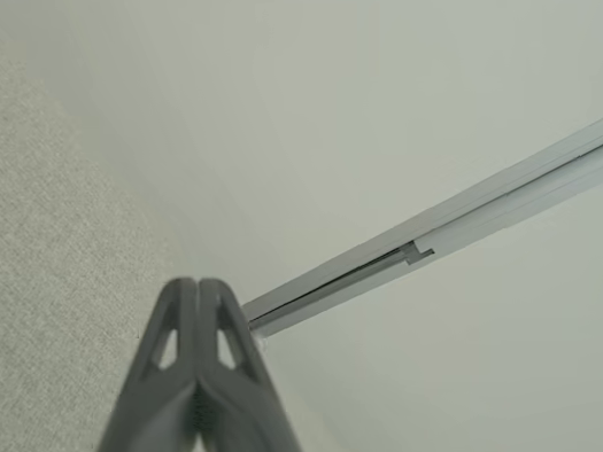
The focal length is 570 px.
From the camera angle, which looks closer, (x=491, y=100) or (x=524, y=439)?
(x=491, y=100)

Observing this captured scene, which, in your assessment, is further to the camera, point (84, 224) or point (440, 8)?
point (440, 8)

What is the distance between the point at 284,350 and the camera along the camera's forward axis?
2.697 feet

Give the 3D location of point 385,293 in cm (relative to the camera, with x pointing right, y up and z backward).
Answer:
(11.0, -9.0, -77.7)

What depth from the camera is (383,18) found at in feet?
2.11

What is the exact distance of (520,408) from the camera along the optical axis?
84.8 centimetres

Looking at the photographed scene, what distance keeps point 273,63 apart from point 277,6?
0.06 m

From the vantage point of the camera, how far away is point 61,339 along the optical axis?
0.809 feet

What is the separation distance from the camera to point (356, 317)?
79.8 centimetres

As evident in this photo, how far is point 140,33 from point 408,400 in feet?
2.05

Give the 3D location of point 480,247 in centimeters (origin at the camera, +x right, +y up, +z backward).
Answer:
(22.1, -2.7, -74.9)

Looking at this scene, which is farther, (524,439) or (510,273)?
(524,439)

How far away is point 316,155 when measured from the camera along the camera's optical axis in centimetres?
70.5

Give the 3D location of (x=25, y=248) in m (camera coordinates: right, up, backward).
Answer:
(-0.133, -0.010, -0.258)

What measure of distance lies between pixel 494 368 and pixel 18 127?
0.71 meters

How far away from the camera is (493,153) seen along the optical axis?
2.301 feet

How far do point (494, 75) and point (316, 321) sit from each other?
37.8cm

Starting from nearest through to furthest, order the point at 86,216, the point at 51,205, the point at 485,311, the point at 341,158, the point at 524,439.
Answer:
the point at 51,205 < the point at 86,216 < the point at 341,158 < the point at 485,311 < the point at 524,439

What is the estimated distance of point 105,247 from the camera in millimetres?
325

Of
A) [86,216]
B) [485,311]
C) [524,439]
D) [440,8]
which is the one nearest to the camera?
[86,216]

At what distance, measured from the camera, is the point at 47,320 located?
0.801 ft

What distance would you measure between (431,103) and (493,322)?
1.020 feet

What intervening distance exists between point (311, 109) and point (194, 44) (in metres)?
0.16
